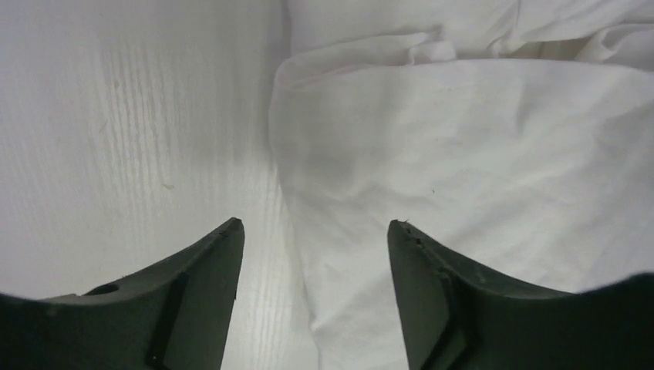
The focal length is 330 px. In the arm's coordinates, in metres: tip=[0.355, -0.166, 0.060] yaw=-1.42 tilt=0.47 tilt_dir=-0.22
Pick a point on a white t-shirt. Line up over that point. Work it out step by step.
White t-shirt: at (463, 153)
Where the gripper would land: (307, 186)
Gap right in the picture ≈ 0.091 m
Gap up in the picture ≈ 0.015 m
Picture right, in the arm's axes = (cos(yaw), sin(yaw)) = (cos(-1.42), sin(-1.42)) = (0.150, -0.989)
Picture up, in the arm's axes = (-sin(yaw), cos(yaw)) = (0.989, 0.150)
Move = gap right × picture right + gap up × picture up = 0.091 × (0.150, -0.989) + 0.015 × (0.989, 0.150) = (0.028, -0.088) m
Target = tip + move = (0.355, -0.166) + (0.028, -0.088) = (0.383, -0.254) m
Length of the move = √(0.028² + (-0.088)²) = 0.092 m
Already lined up (within 0.02 m)? 0.092 ≥ 0.02, so no
